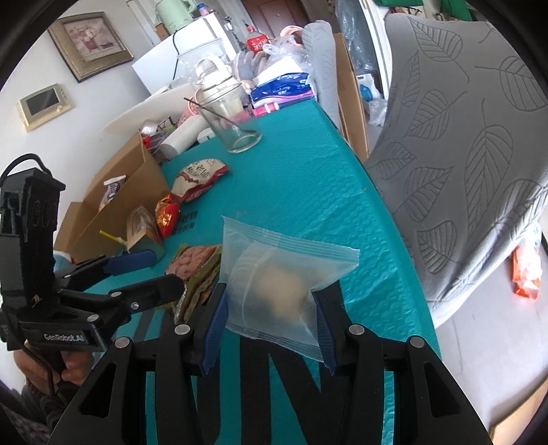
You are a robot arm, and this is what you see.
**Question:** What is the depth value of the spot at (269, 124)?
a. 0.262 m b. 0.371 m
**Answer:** b.

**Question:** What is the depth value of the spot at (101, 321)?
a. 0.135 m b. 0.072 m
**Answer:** b.

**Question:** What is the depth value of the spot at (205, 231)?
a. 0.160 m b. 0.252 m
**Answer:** b.

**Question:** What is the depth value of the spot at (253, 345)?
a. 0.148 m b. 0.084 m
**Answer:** a.

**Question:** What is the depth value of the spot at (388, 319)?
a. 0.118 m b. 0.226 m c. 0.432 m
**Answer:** a.

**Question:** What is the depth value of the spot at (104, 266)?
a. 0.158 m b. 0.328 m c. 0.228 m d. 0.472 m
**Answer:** a.

